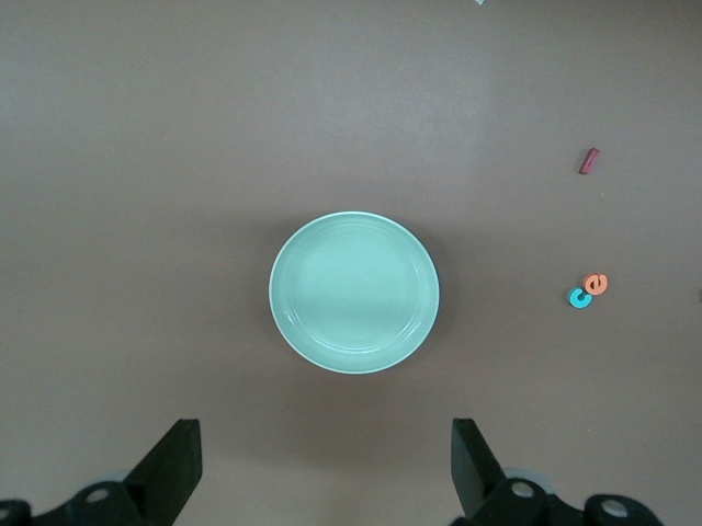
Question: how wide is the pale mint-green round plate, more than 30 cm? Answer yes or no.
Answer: No.

